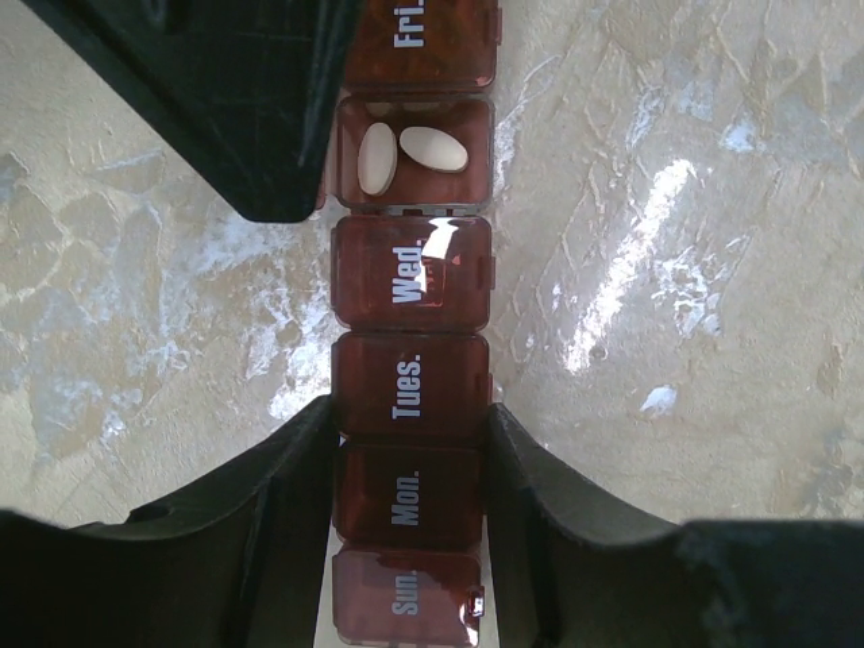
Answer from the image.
my fingertips and the containers seen at <412, 290>: how far apart?
Answer:
Distance is 1.5 inches.
